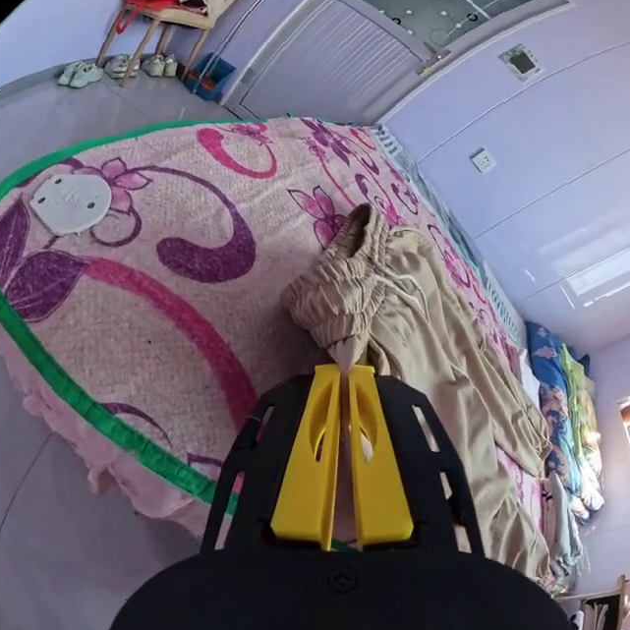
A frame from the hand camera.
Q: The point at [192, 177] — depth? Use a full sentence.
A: By my estimate, the point at [192, 177] is 29.3 cm from the camera.
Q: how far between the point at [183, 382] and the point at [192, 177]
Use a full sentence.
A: Going straight from the point at [183, 382] to the point at [192, 177] covers 23.5 cm.
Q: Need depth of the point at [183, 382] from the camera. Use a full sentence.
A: The point at [183, 382] appears at a camera distance of 20.0 cm.
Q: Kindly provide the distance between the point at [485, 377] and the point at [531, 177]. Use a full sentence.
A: In the real scene, the point at [485, 377] and the point at [531, 177] are separated by 160.5 cm, point to point.
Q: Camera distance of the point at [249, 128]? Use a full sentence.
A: Relative to the camera, the point at [249, 128] sits at a depth of 44.5 cm.
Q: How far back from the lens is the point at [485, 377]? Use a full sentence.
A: The point at [485, 377] has a depth from the camera of 59.5 cm.
